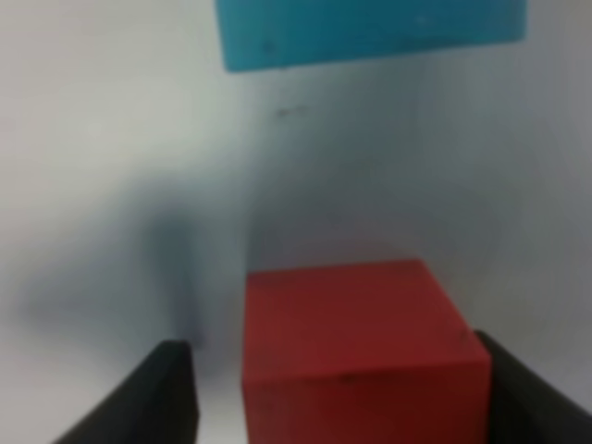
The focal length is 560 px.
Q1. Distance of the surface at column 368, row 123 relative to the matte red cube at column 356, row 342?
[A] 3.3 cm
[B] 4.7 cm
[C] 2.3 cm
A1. [B]

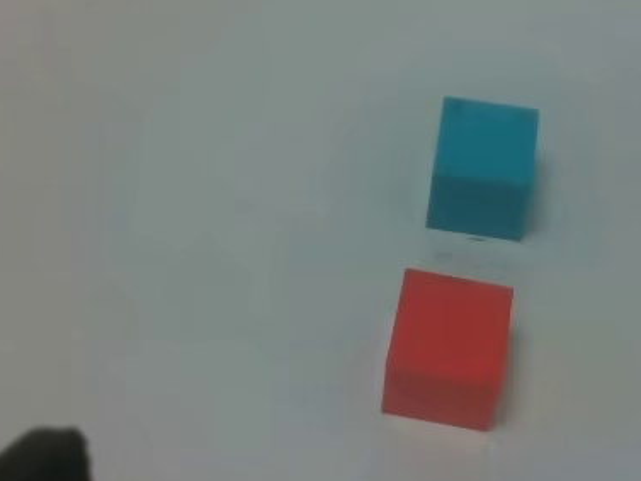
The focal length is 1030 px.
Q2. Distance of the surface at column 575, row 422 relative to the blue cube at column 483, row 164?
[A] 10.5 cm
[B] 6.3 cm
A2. [A]

